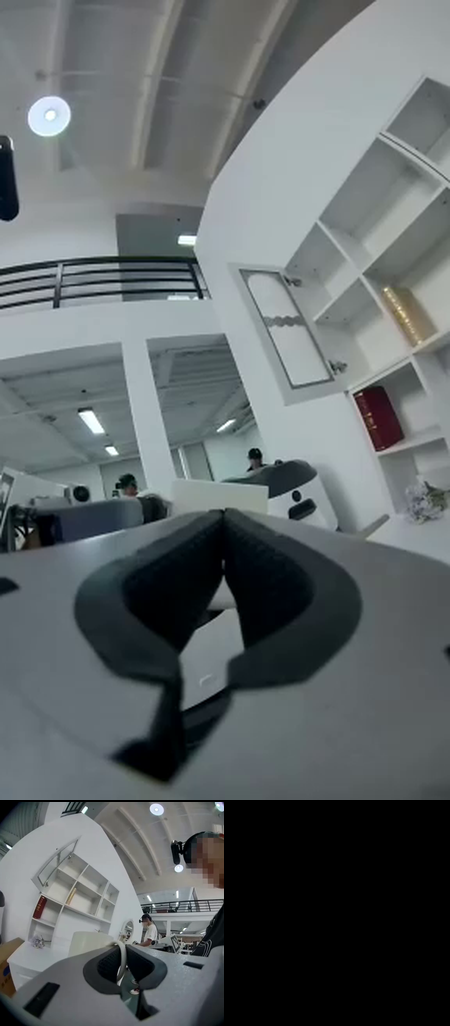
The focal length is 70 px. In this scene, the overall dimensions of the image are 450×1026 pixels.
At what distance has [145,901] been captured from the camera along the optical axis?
212.23 inches

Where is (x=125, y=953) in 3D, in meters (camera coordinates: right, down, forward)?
(0.020, 0.065, 0.096)

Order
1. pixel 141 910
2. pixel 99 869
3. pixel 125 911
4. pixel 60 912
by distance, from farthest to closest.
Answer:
pixel 141 910, pixel 125 911, pixel 99 869, pixel 60 912

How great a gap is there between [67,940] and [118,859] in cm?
219.0

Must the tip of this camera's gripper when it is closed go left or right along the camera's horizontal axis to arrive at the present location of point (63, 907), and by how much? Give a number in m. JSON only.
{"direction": "left", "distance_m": 0.539}

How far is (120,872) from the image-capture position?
160.6 centimetres

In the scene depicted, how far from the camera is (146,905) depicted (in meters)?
4.881

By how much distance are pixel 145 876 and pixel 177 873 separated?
8.328 ft

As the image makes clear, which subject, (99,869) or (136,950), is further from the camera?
(99,869)

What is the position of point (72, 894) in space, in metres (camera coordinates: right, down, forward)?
(-0.469, -0.223, 0.709)

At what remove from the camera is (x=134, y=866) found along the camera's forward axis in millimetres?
3907

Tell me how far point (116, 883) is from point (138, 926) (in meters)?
1.549

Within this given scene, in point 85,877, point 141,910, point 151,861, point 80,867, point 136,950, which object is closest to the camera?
point 136,950

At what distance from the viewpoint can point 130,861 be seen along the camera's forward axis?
3551 mm

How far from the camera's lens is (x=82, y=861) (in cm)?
75.2

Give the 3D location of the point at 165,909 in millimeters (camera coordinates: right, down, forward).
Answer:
(3518, -276, 3511)

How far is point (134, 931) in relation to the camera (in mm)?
1935

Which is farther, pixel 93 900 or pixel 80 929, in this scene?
pixel 93 900

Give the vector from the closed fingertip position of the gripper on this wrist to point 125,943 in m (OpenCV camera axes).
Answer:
(0.279, 0.640, 1.355)

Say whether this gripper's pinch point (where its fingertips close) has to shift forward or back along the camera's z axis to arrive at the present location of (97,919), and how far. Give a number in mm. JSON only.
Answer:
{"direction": "forward", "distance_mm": 937}

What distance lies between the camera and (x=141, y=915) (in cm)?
237.8

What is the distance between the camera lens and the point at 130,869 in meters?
4.245

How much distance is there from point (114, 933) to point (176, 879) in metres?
5.850

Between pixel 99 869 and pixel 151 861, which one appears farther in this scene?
pixel 151 861

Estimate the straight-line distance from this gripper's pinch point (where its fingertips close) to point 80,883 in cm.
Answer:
87.8

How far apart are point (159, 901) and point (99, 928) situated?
5.714m

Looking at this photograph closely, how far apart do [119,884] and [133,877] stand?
4367 mm
